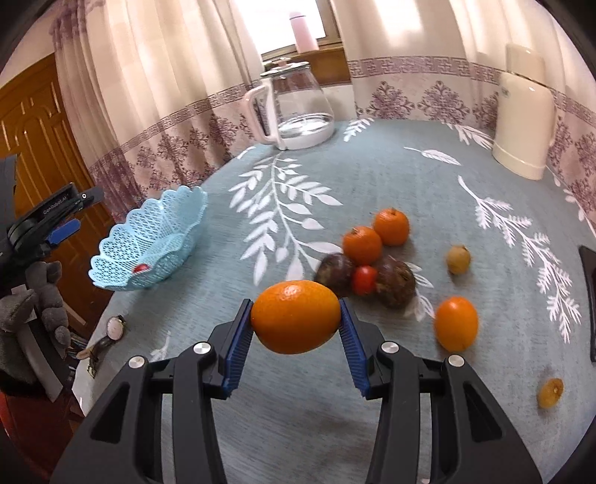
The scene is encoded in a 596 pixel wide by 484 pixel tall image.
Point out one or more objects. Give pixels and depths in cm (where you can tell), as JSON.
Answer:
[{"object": "cream thermos", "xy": [525, 112]}, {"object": "wristwatch", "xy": [114, 330], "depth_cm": 21.2}, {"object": "tomato", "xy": [140, 267]}, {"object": "dark phone", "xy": [589, 298]}, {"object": "glass kettle", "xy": [296, 108]}]

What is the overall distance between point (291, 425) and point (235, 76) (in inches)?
31.57

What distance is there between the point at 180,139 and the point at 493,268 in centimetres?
98.3

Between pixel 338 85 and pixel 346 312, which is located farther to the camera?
pixel 338 85

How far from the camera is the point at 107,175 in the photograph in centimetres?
103.9

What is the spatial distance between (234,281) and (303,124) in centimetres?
41.3

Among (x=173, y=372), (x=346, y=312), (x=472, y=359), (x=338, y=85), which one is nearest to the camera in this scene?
(x=173, y=372)

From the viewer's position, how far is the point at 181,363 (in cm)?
6.3

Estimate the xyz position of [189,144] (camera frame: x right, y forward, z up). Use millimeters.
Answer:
(-430, 788, 408)

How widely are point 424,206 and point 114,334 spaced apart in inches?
16.95

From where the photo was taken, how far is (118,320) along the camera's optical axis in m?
0.220

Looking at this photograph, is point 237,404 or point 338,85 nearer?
point 237,404

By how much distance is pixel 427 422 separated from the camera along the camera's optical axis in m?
0.103

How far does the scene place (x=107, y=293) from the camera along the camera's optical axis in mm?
1377

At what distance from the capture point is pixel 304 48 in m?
0.496

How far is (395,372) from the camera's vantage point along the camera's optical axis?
6.0 centimetres

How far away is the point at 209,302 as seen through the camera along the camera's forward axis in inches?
9.12

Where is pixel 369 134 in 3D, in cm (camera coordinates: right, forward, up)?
(15.9, 43.9, 24.1)
